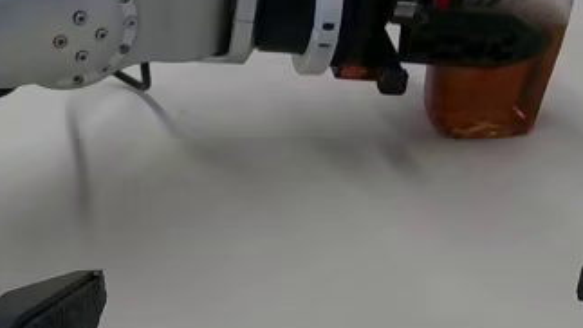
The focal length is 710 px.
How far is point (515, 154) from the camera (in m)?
0.355
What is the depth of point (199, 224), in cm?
32.3
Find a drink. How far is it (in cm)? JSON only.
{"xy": [471, 103], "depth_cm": 35.6}
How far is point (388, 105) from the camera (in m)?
0.394
